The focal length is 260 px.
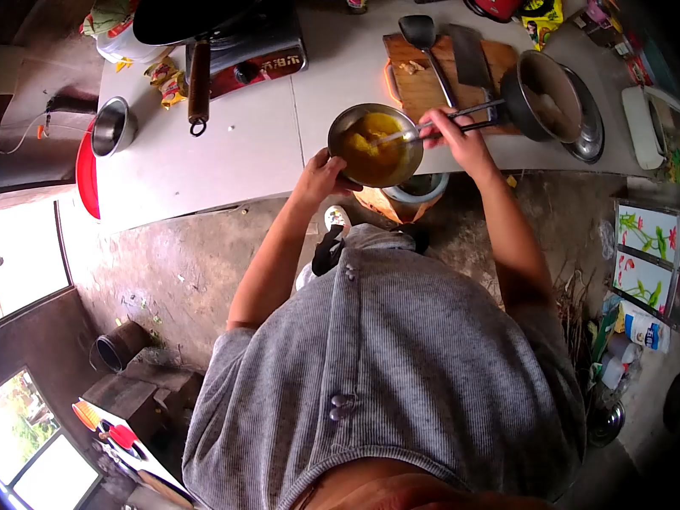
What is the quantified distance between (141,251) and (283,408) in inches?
71.21

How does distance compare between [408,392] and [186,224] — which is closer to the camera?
[408,392]

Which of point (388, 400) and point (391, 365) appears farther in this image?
point (391, 365)

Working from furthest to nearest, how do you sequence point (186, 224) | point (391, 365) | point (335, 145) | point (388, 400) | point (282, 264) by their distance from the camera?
point (186, 224), point (335, 145), point (282, 264), point (391, 365), point (388, 400)

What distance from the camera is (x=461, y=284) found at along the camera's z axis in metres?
0.239

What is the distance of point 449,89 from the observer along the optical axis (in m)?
0.480

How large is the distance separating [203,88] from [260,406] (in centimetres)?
39.9

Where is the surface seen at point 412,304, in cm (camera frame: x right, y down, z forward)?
(6.6, 4.4, 22.6)

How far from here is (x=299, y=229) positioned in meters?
0.367

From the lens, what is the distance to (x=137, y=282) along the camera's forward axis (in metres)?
1.482

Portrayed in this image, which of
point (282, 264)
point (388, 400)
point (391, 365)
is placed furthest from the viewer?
point (282, 264)

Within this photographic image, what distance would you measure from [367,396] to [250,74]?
2.010 feet

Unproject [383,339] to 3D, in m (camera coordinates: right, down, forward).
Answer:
(0.037, 0.069, 0.204)

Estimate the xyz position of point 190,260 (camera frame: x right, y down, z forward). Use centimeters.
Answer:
(-92.3, 4.0, 142.7)

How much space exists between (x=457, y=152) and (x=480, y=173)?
0.138ft

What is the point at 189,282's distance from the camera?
1.457 metres

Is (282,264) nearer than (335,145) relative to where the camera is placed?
Yes

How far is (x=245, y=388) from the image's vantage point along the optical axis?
190 millimetres

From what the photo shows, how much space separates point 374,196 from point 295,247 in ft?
1.622

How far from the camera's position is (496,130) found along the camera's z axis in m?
0.455

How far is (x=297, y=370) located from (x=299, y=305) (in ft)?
0.229

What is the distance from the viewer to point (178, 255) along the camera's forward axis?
142.2 cm

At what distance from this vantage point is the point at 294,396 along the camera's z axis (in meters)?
0.179
